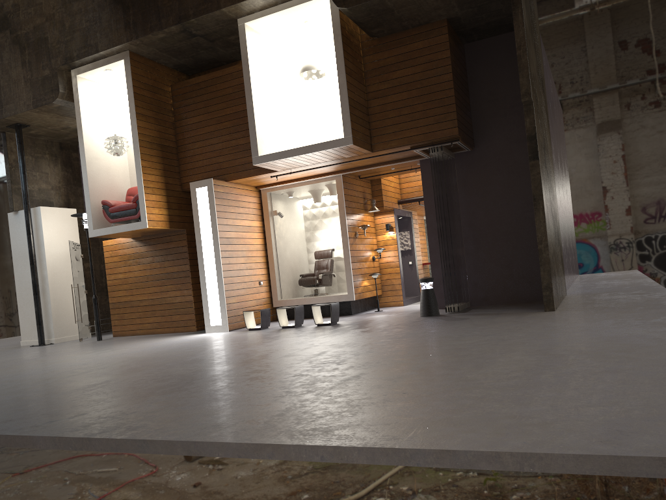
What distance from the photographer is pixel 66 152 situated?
15.1 m

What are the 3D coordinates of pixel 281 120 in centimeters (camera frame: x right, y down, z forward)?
(-102, -314, 1141)

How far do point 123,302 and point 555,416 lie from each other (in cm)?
1181

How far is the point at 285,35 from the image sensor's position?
11.2 m

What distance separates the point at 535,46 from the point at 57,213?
1110cm

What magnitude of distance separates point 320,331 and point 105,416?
5.40 m

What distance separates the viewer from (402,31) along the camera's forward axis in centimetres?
1021

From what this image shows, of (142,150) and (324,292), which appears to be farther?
(324,292)

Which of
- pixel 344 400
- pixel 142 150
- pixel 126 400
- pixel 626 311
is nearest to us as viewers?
pixel 344 400

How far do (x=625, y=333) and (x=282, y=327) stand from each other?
642 centimetres

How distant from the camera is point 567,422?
3.05m

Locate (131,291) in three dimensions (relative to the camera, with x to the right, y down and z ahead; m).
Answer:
(-4.63, 0.29, 13.20)

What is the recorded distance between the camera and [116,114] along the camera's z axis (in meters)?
12.9

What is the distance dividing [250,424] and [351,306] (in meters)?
8.82

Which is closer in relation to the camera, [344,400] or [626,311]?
[344,400]

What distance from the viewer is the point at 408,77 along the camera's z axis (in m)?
10.2

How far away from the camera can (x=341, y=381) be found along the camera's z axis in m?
4.89

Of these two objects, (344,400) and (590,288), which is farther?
(590,288)

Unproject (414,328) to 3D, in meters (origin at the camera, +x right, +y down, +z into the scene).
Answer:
(1.20, 0.73, 8.49)

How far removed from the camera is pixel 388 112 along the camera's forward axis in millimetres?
10399

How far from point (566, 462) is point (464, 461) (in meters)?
0.46

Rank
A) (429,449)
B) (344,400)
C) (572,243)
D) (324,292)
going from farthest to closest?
(572,243)
(324,292)
(344,400)
(429,449)

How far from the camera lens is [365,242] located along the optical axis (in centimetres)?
1310
